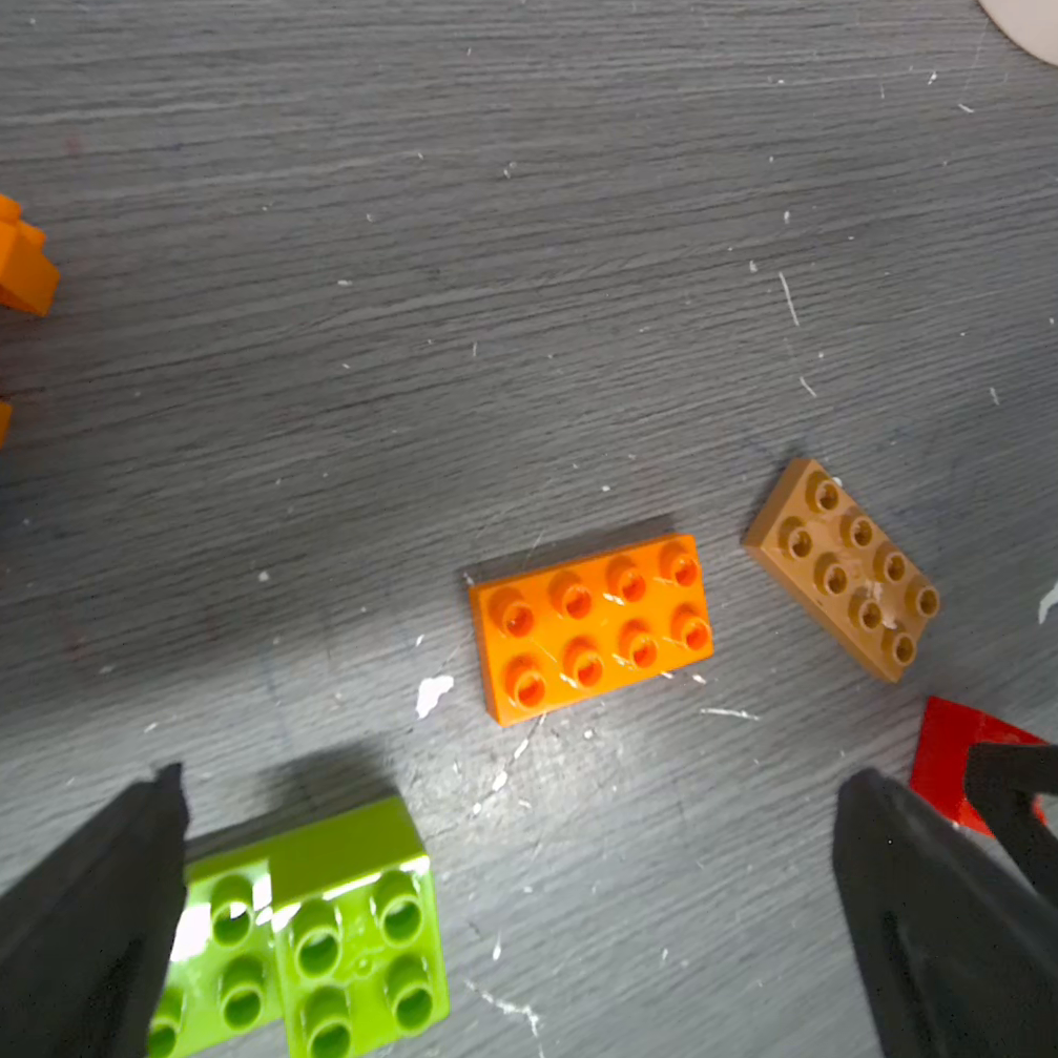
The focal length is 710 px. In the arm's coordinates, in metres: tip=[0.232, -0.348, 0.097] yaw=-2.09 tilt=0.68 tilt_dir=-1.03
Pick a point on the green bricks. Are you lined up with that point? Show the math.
Green bricks: pixel (326, 934)
Spot straight below the gripper: (372, 691)
Offset right in the picture: about -0.015 m
Offset up in the picture: about -0.035 m
Picture right, in the arm's axes = (cos(yaw), sin(yaw)) = (cos(-2.09), sin(-2.09)) = (-0.496, -0.868)
Picture up, in the arm's axes = (-sin(yaw), cos(yaw)) = (0.868, -0.496)
Move = offset right * picture right + offset up * picture up = -0.015 * (-0.496, -0.868) + (-0.035) * (0.868, -0.496) = (-0.023, 0.030) m
New position = tip + move = (0.232, -0.348) + (-0.023, 0.030) = (0.209, -0.318) m
Distance to move = sqrt((-0.023)^2 + 0.030^2) = 0.038 m
Lined up (within 0.02 m)? 0.038 >= 0.02, so no
